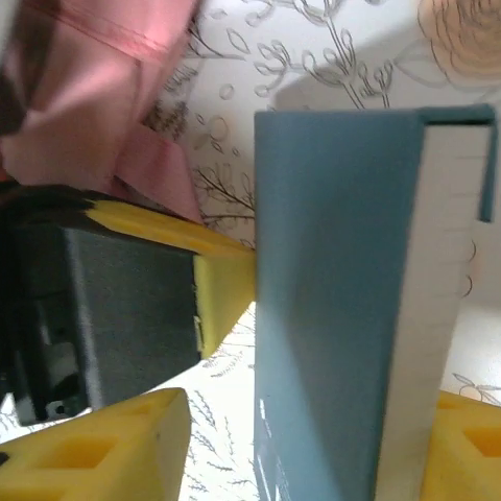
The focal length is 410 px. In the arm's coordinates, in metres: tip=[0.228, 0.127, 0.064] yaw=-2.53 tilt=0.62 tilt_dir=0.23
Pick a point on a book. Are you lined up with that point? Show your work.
Book: at (371, 197)
Spot straight below the gripper: (302, 394)
Gap right in the image: about 0.022 m
Gap up in the image: about 0.049 m
Image right, in the arm's axes = (cos(yaw), sin(yaw)) = (cos(-2.53), sin(-2.53)) = (-0.819, -0.574)
Image up, in the arm's axes = (-sin(yaw), cos(yaw)) = (0.574, -0.819)
Move = gap right * image right + gap up * image up = 0.022 * (-0.819, -0.574) + 0.049 * (0.574, -0.819) = (0.010, -0.053) m
Goal = tip + move = (0.228, 0.127) + (0.010, -0.053) = (0.238, 0.074) m
Distance to move = sqrt(0.010^2 + (-0.053)^2) = 0.054 m
Lined up (within 0.02 m)? 0.054 >= 0.02, so no
